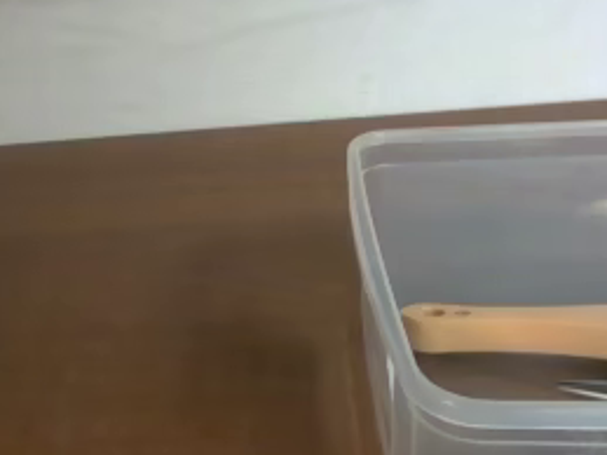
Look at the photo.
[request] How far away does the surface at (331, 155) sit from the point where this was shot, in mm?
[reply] ~588 mm
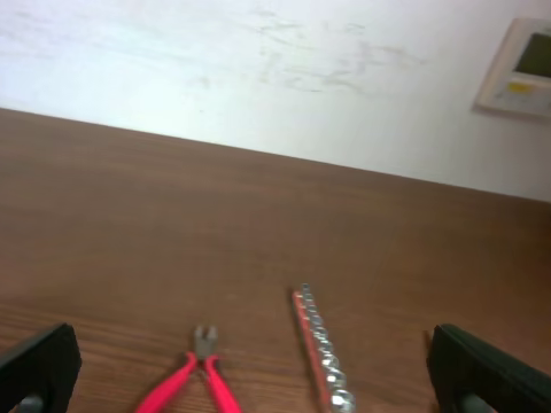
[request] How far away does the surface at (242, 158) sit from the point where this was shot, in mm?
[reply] ~593 mm
